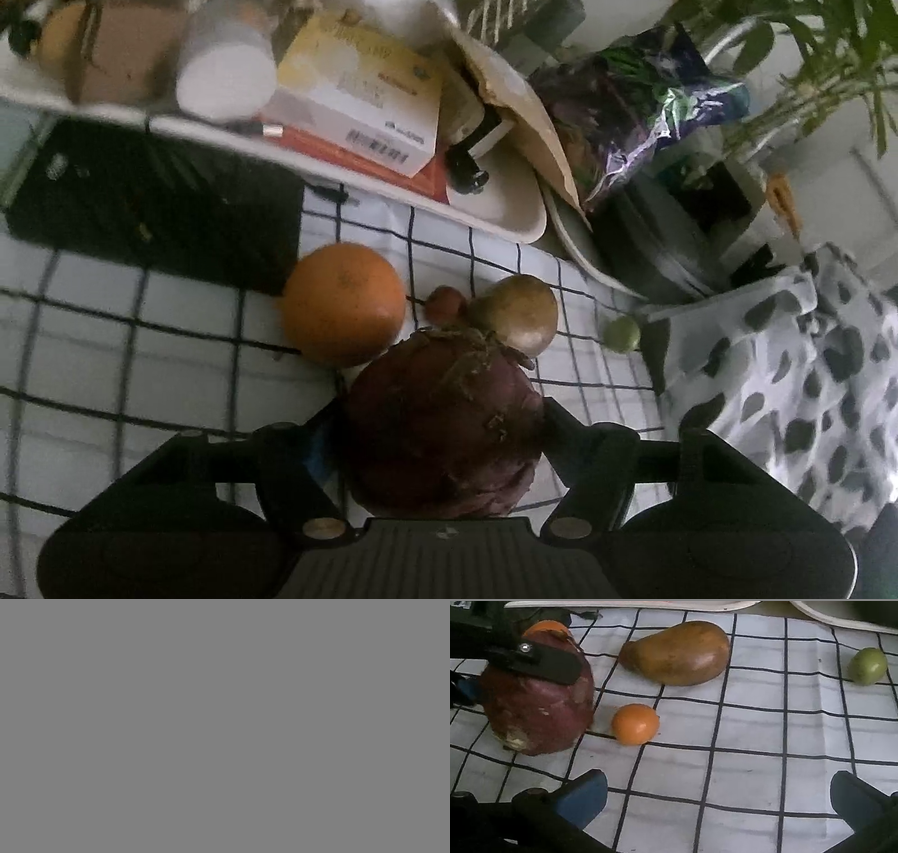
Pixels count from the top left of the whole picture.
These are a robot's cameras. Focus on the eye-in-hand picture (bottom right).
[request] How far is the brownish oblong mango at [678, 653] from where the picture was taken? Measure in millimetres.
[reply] approx. 240 mm
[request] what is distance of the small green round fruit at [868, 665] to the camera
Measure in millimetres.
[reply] approx. 245 mm
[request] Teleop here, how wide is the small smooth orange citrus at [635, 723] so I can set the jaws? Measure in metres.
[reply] approx. 0.033 m
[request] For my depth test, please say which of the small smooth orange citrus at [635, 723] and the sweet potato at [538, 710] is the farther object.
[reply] the small smooth orange citrus
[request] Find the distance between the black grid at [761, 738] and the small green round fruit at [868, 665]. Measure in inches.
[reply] approx. 4.0 in
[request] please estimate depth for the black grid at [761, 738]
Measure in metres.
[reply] approx. 0.227 m
